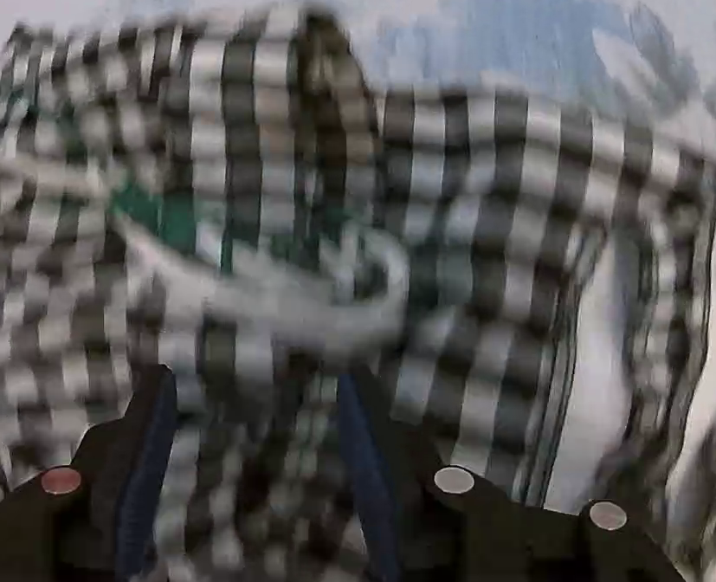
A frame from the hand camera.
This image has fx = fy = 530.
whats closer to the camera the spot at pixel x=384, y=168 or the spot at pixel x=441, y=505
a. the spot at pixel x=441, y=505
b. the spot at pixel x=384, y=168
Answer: a
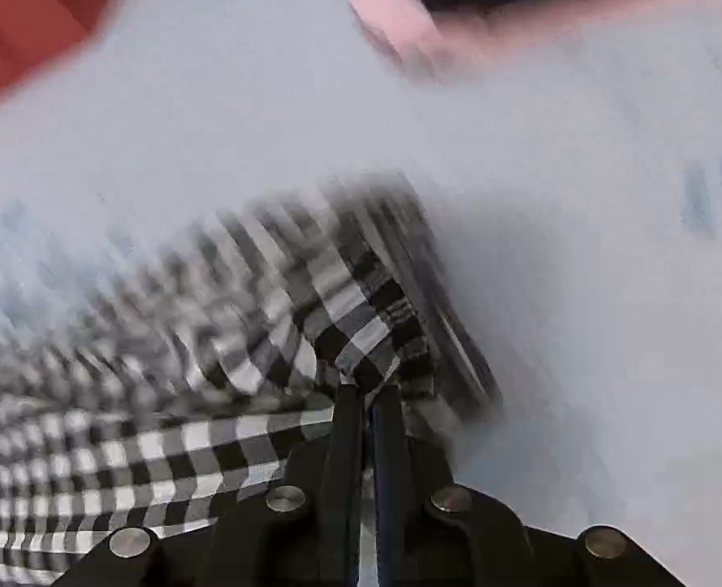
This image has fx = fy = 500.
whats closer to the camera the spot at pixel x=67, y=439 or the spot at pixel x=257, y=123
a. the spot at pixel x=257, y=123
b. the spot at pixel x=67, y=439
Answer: b
